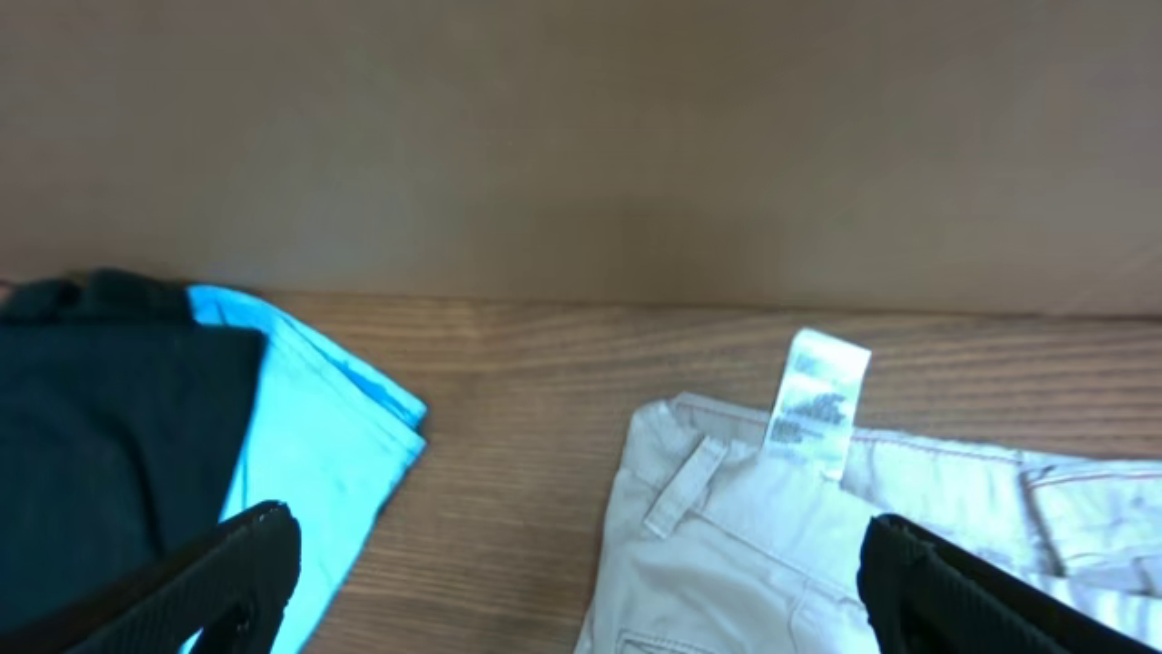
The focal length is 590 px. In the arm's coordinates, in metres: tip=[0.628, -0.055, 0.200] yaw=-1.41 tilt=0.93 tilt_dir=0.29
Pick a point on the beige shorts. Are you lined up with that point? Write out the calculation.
Beige shorts: at (732, 542)
Spot straight below the gripper: (651, 588)
Offset right in the picture ≈ 0.035 m
Offset up in the picture ≈ 0.018 m
Picture right, in the arm's axes = (cos(yaw), sin(yaw)) = (cos(-1.41), sin(-1.41)) = (0.160, -0.987)
Picture up, in the arm's axes = (-sin(yaw), cos(yaw)) = (0.987, 0.160)
Move = offset right × picture right + offset up × picture up = 0.035 × (0.160, -0.987) + 0.018 × (0.987, 0.160) = (0.023, -0.032) m
Target = tip + move = (0.628, -0.055) + (0.023, -0.032) = (0.651, -0.087) m
Distance to move = √(0.023² + (-0.032)²) = 0.039 m
Lined up (within 0.02 m)? 0.039 ≥ 0.02, so no
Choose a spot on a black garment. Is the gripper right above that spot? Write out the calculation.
Black garment: at (128, 382)
Spot straight below the gripper: (651, 588)
Offset right in the picture ≈ -0.300 m
Offset up in the picture ≈ 0.110 m
Picture right, in the arm's axes = (cos(yaw), sin(yaw)) = (cos(-1.41), sin(-1.41)) = (0.160, -0.987)
Picture up, in the arm's axes = (-sin(yaw), cos(yaw)) = (0.987, 0.160)
Move = offset right × picture right + offset up × picture up = -0.300 × (0.160, -0.987) + 0.110 × (0.987, 0.160) = (0.061, 0.314) m
Target = tip + move = (0.628, -0.055) + (0.061, 0.314) = (0.689, 0.259) m
Distance to move = √(0.061² + 0.314²) = 0.320 m
Lined up (within 0.02 m)? 0.320 ≥ 0.02, so no
